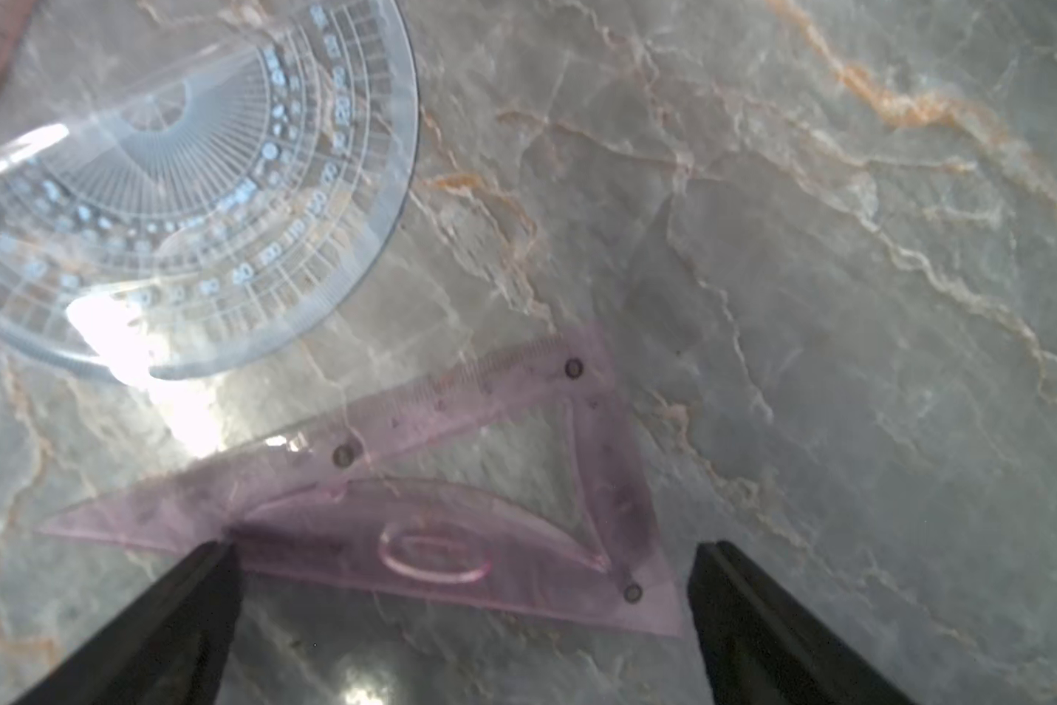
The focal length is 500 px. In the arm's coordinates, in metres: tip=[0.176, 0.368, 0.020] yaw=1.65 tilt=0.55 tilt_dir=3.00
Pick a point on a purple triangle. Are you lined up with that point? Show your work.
Purple triangle: at (439, 474)
Spot straight below the gripper: (456, 552)
Gap right in the image ~ -0.004 m
Gap up in the image ~ 0.014 m
Image right, in the arm's axes = (cos(yaw), sin(yaw)) = (cos(1.65), sin(1.65)) = (-0.079, 0.997)
Image up, in the arm's axes = (-sin(yaw), cos(yaw)) = (-0.997, -0.079)
Move = gap right * image right + gap up * image up = -0.004 * (-0.079, 0.997) + 0.014 * (-0.997, -0.079) = (-0.014, -0.005) m
New position = tip + move = (0.176, 0.368) + (-0.014, -0.005) = (0.162, 0.363) m
Distance to move = sqrt((-0.014)**2 + (-0.005)**2) = 0.015 m
Lined up (within 0.02 m)? 0.015 < 0.02, so yes
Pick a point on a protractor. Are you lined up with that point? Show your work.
Protractor: at (162, 190)
Spot straight below the gripper: (456, 552)
Gap right in the image ~ -0.061 m
Gap up in the image ~ 0.069 m
Image right, in the arm's axes = (cos(yaw), sin(yaw)) = (cos(1.65), sin(1.65)) = (-0.079, 0.997)
Image up, in the arm's axes = (-sin(yaw), cos(yaw)) = (-0.997, -0.079)
Move = gap right * image right + gap up * image up = -0.061 * (-0.079, 0.997) + 0.069 * (-0.997, -0.079) = (-0.064, -0.066) m
New position = tip + move = (0.176, 0.368) + (-0.064, -0.066) = (0.112, 0.302) m
Distance to move = sqrt((-0.064)**2 + (-0.066)**2) = 0.092 m
Lined up (within 0.02 m)? 0.092 >= 0.02, so no
